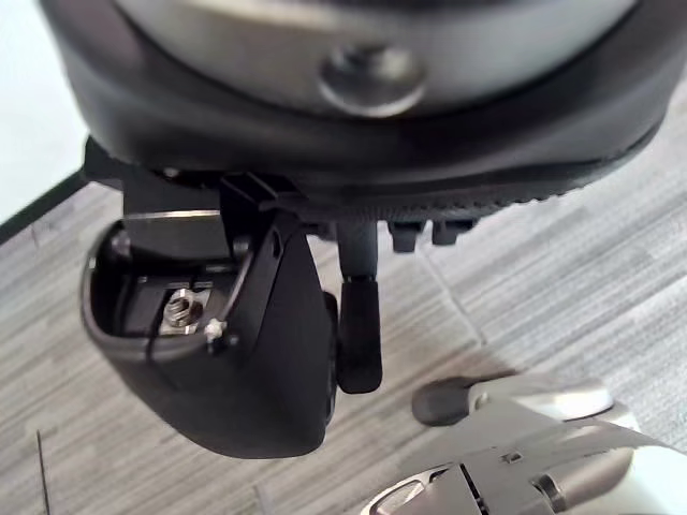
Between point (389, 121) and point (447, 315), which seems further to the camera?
point (447, 315)

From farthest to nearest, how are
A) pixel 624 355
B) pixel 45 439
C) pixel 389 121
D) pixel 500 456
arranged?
pixel 45 439 > pixel 624 355 > pixel 500 456 > pixel 389 121

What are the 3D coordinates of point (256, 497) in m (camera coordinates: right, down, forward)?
(-0.170, 0.427, 0.588)

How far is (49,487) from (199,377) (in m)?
1.023

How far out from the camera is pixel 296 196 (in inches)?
2.44

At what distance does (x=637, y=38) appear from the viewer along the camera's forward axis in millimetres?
40

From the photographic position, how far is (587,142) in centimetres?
5.0

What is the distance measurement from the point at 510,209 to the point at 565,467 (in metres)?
0.467

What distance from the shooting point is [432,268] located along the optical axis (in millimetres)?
578

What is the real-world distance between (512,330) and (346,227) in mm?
527

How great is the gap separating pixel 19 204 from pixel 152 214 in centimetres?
114.8

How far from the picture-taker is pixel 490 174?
0.055 meters

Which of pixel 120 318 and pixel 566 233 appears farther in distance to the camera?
pixel 566 233

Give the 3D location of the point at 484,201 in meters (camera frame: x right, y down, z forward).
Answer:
(0.026, -0.012, 0.062)

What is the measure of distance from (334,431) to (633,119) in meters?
0.623

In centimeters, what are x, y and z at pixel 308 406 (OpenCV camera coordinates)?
(-0.9, 3.3, 7.4)

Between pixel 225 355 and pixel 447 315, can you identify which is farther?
pixel 447 315

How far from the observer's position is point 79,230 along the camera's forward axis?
774 millimetres

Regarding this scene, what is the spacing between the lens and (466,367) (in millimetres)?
544

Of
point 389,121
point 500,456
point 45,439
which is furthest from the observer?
point 45,439

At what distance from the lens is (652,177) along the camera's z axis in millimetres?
524

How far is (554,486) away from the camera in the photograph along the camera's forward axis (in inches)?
6.71

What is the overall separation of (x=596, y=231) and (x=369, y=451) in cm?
52.8
